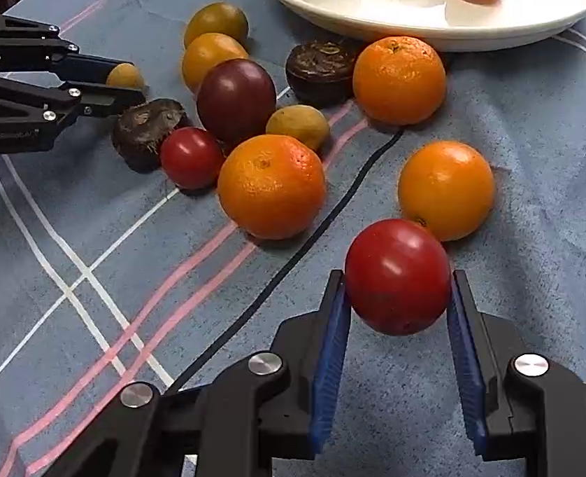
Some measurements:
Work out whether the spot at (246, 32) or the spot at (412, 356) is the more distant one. The farther one is the spot at (246, 32).
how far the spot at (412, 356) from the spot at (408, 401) Approximately 1.7 centimeters.
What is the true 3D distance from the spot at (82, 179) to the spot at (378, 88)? It comes to 16.7 centimeters.
